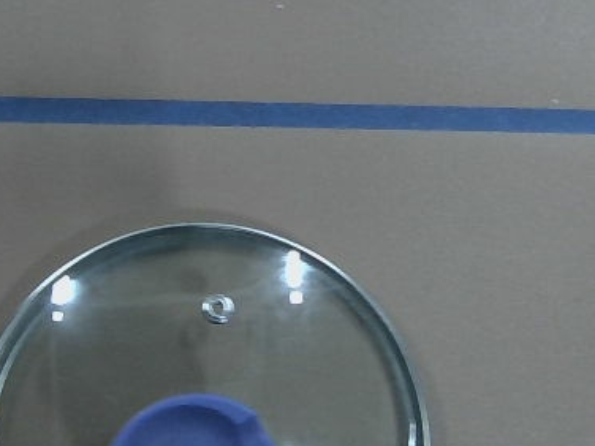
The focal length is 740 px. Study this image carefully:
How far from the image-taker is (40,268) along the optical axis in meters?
0.281

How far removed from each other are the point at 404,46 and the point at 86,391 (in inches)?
7.28

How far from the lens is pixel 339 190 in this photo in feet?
0.964

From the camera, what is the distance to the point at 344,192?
294mm

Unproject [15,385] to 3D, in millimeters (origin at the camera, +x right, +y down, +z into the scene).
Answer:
(-108, 62, 278)

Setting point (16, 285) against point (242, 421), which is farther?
point (16, 285)

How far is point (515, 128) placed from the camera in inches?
11.90

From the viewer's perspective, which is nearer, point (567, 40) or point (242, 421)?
point (242, 421)

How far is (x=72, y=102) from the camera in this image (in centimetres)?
28.3

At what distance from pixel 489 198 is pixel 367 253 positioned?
0.180ft

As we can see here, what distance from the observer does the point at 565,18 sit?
30.5 centimetres

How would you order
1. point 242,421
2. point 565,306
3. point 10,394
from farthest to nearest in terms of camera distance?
point 565,306 > point 10,394 > point 242,421

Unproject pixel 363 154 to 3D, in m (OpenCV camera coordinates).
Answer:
(0.026, -0.028, 0.295)

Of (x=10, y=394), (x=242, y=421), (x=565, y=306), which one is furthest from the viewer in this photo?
(x=565, y=306)

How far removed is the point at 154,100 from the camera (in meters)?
0.286

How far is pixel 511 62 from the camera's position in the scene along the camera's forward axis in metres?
0.302

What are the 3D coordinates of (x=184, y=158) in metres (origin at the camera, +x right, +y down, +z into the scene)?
(-0.044, -0.025, 0.287)

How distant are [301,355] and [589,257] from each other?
12.5 centimetres

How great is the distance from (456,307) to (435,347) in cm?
1.8

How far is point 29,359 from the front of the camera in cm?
27.9

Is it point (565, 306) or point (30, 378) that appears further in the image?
point (565, 306)

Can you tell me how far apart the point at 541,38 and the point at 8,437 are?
264 millimetres

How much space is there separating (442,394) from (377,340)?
1.37 inches
